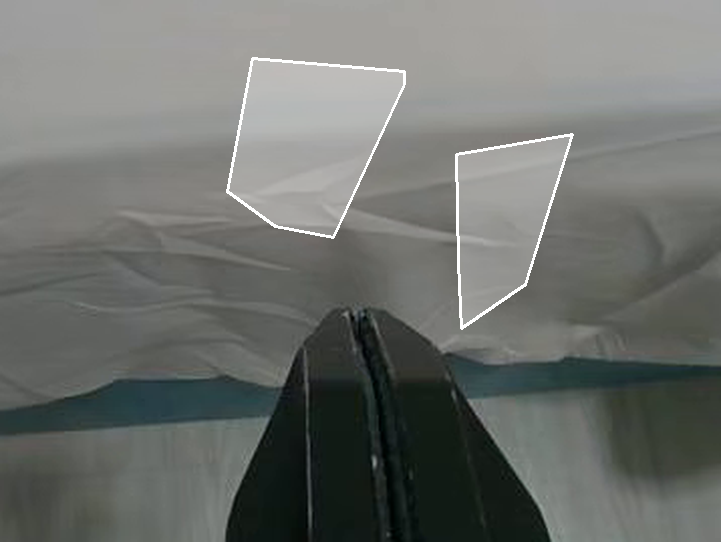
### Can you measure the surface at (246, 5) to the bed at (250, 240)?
About 0.094 m.

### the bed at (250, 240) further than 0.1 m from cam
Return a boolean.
True

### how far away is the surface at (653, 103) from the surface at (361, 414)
About 0.276 m apart.

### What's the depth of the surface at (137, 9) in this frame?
0.314 m.

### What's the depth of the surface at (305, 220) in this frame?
Approximately 0.323 m.

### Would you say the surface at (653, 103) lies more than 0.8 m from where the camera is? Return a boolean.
False

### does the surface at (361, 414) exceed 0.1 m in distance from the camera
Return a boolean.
False

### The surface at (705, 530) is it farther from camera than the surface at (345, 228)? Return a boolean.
True

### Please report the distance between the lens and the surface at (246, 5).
Roughly 0.317 m.

